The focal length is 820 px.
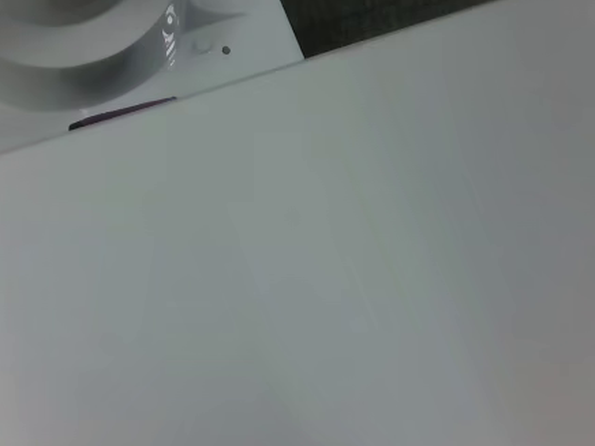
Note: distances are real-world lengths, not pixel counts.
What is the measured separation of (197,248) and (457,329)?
6.7 cm

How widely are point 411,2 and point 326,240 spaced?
992mm

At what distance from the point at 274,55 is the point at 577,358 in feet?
2.107

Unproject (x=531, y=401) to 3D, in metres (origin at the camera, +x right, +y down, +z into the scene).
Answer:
(0.056, 0.043, 0.204)

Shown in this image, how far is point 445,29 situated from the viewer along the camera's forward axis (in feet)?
0.740

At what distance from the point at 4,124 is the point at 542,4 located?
606mm

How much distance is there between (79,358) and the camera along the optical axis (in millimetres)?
187

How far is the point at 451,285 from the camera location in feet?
0.681

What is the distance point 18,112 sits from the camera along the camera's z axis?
0.744m

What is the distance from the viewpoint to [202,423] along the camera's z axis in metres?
0.188

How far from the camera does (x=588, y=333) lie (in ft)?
0.692

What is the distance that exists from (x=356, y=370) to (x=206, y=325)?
0.123 feet

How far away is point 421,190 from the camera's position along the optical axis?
21.3 centimetres

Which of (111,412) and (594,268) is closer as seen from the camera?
(111,412)

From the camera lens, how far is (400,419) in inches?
7.75

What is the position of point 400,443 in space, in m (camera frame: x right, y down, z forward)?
(0.024, 0.052, 0.195)

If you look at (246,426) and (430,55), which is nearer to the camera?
(246,426)

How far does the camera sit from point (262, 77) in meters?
0.213

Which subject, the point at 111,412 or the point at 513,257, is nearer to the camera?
the point at 111,412

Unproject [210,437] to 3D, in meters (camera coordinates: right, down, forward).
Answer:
(-0.020, 0.049, 0.188)
